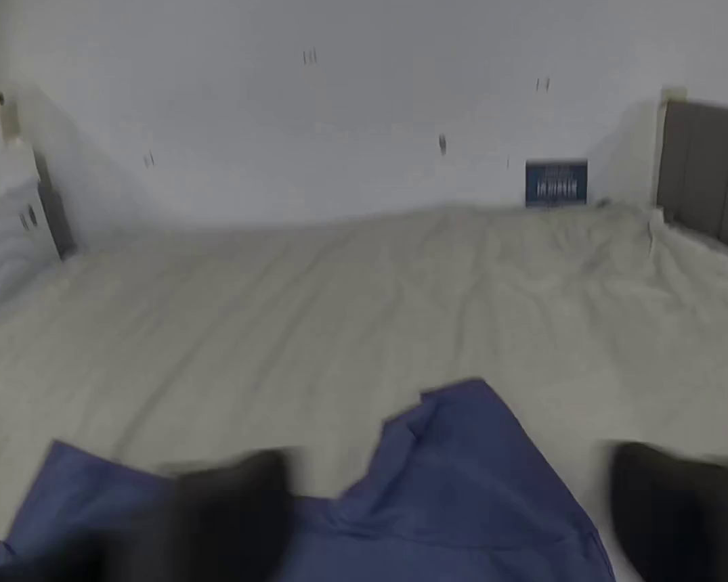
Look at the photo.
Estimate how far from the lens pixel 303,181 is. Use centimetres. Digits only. 107.7
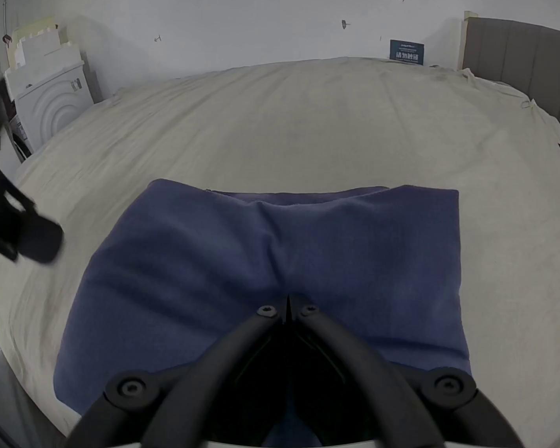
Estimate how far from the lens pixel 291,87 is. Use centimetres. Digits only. 42.4
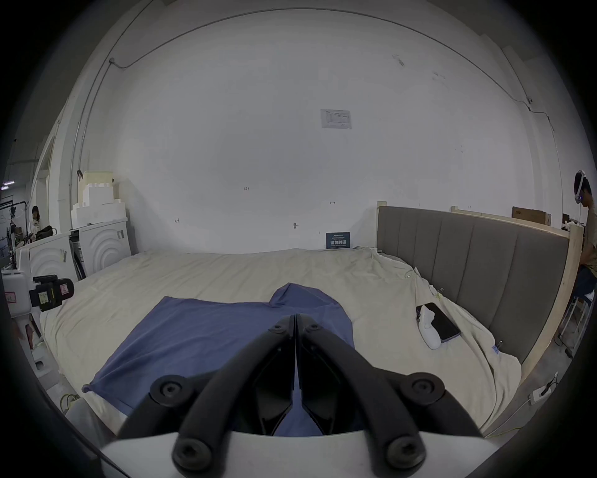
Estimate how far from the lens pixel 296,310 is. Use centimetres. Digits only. 51.4
